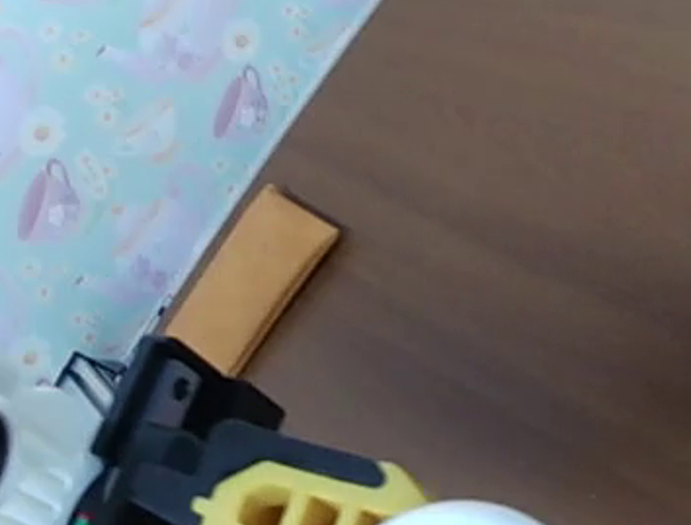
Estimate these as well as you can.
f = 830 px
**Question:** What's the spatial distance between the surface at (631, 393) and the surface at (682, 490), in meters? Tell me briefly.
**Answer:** My estimate is 0.058 metres.

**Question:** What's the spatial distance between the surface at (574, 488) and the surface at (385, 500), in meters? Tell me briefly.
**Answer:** My estimate is 0.255 metres.

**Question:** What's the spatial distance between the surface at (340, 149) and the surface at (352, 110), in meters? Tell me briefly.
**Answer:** My estimate is 0.037 metres.

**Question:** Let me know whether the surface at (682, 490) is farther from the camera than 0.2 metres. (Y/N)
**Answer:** Y.

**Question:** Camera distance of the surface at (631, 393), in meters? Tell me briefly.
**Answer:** Estimated at 0.386 metres.

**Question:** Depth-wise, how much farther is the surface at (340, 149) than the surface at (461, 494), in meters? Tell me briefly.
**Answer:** My estimate is 0.190 metres.

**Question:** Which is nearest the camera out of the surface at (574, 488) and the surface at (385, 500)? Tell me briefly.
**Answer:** The surface at (385, 500) is nearer.

